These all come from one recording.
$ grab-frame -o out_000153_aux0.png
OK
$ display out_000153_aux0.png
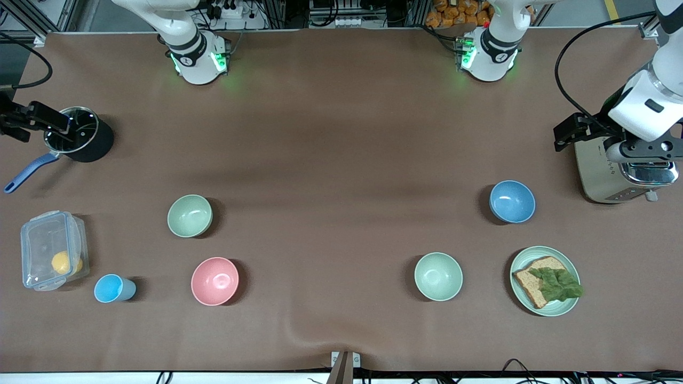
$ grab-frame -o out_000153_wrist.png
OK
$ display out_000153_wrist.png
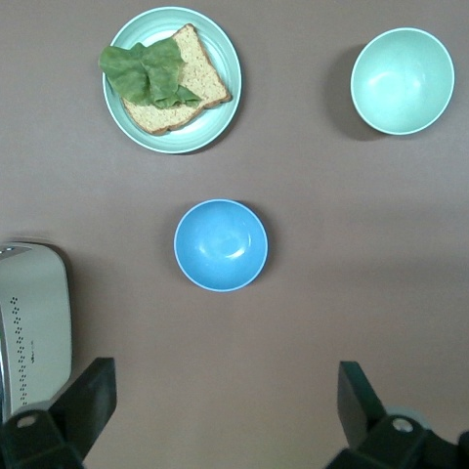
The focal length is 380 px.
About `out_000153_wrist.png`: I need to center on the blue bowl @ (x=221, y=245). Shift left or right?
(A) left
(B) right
(A)
